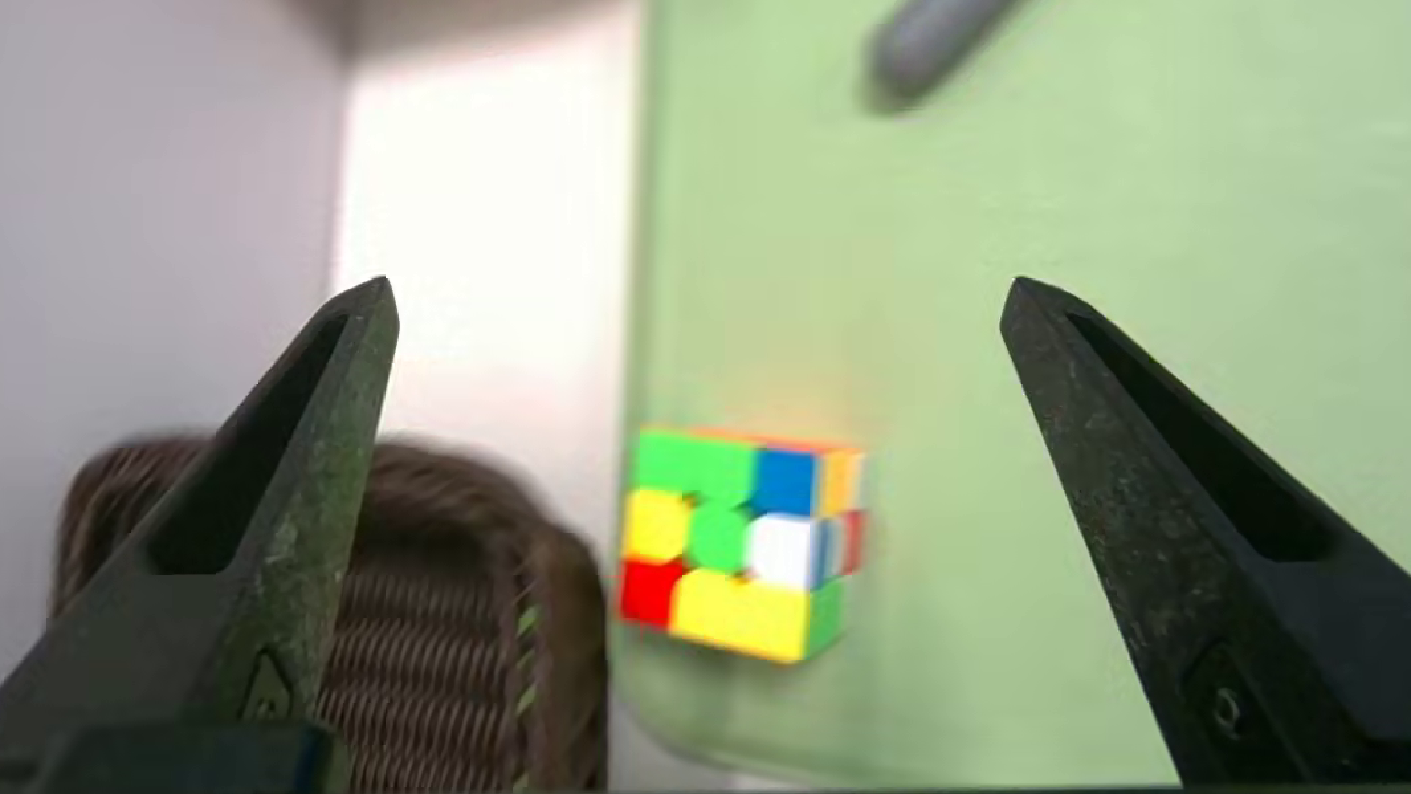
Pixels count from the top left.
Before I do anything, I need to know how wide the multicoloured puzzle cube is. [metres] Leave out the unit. 0.07
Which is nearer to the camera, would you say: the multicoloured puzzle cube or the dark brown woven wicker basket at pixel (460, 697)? multicoloured puzzle cube
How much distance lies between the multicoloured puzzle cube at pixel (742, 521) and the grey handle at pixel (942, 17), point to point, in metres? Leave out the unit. 0.16
